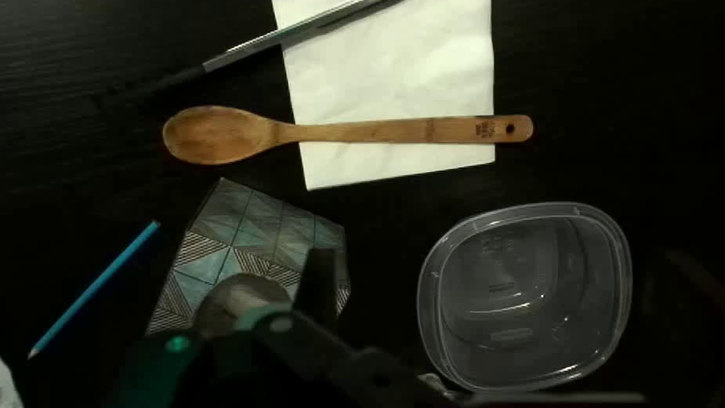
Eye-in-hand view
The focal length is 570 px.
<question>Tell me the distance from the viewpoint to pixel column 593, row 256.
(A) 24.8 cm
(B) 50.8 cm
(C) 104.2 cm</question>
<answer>(B) 50.8 cm</answer>
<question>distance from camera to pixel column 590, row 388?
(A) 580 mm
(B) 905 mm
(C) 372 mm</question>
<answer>(A) 580 mm</answer>
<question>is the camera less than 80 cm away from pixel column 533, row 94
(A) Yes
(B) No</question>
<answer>(A) Yes</answer>
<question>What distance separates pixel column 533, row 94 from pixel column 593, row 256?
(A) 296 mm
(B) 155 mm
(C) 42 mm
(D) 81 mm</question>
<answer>(B) 155 mm</answer>
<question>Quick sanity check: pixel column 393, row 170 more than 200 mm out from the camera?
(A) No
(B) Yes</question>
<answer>(B) Yes</answer>
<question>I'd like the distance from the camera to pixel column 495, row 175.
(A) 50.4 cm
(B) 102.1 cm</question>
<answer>(A) 50.4 cm</answer>
